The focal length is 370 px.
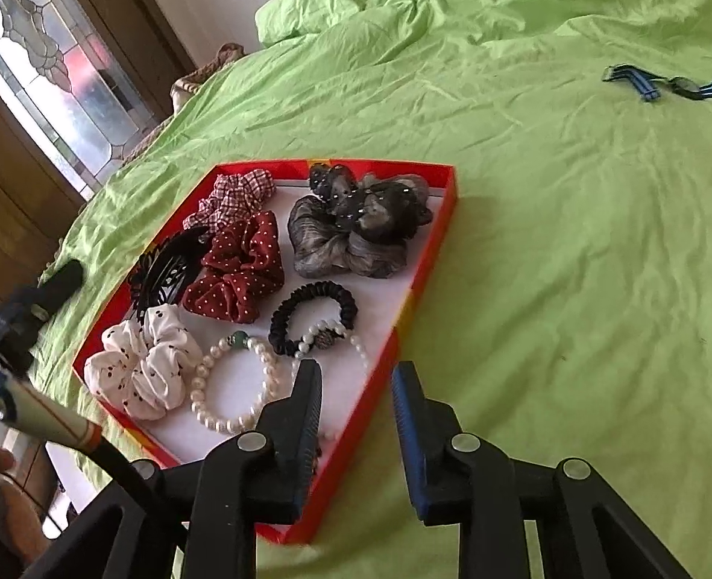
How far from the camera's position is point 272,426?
3.40 inches

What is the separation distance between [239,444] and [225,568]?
1.33 inches

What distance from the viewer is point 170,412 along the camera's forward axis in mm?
229

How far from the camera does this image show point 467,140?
1.008 feet

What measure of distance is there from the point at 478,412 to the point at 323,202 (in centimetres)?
16.5

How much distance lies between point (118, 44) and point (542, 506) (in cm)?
130.9

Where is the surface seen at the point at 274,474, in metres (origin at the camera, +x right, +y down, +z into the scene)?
(-0.017, 0.040, 0.071)

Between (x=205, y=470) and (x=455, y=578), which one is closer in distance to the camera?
(x=205, y=470)

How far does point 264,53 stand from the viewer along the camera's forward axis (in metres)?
0.565

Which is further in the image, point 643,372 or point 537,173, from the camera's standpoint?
point 537,173

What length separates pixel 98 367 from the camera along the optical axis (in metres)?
0.214

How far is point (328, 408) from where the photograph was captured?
0.198 metres

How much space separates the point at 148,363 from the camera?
0.717 feet

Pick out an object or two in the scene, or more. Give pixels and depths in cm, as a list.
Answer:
- green sheet (602, 281): 19.2 cm
- red tray (424, 254): 21.7 cm
- white scrunchie (144, 369): 21.9 cm

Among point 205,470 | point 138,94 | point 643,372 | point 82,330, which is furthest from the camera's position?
point 138,94

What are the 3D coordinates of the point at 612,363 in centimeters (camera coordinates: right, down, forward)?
(14.0, 4.2, 16.4)

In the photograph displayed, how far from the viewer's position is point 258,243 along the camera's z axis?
0.251 metres

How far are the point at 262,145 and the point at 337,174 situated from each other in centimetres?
23.0
